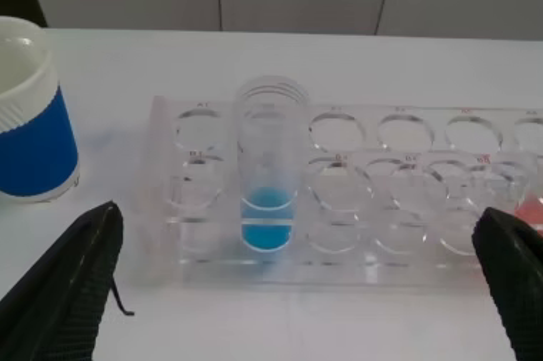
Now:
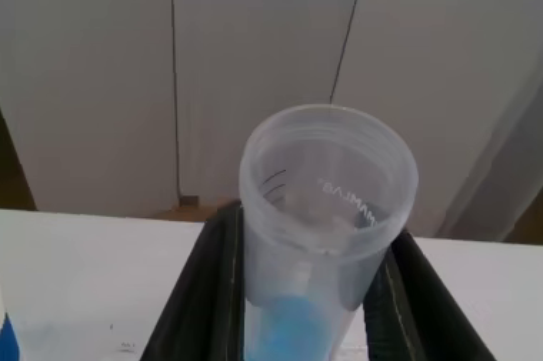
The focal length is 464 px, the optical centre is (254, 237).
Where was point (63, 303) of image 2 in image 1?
[120, 112]
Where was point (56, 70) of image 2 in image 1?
out of view
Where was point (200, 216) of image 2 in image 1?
hidden
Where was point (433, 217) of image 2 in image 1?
hidden
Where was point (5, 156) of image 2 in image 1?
hidden
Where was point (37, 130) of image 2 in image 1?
[74, 19]
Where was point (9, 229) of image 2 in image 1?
[54, 46]
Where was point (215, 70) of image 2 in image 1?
out of view
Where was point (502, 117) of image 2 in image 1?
out of view
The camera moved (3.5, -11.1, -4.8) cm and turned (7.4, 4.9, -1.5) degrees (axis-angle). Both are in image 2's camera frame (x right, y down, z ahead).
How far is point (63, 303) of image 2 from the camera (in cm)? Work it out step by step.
Match in image 1: (120, 112)
Lens distortion: small
Corrected for the turn = (120, 112) rotated by (-7.4, -4.9, 1.5) degrees = (83, 168)
Shift in y = 168 - 303 = -135 px
Pixels from centre = 168 - 237 = -69 px
Depth = (focal length * move down - pixels from centre * move ahead) / shift = (464 * (-11.1) - (-69) * (-4.8)) / (-135) = (-5150.4 - 331.2) / (-135) = -5481.6 / (-135) = 40.6 cm
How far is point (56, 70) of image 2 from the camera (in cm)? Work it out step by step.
Match in image 1: out of view, so can't triangulate
Depth ~ 100.1 cm
